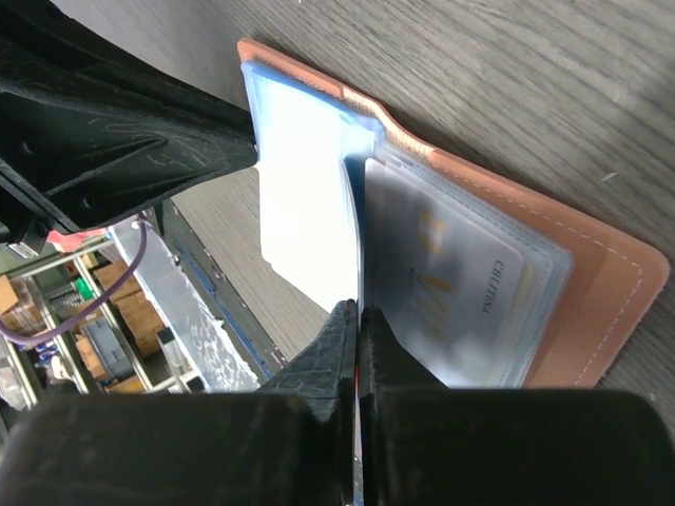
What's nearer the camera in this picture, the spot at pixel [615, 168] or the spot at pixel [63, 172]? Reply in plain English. Should be the spot at pixel [615, 168].
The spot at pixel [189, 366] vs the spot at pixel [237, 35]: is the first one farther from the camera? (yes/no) Yes.
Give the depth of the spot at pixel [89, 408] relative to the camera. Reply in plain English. Looks like 34 mm.
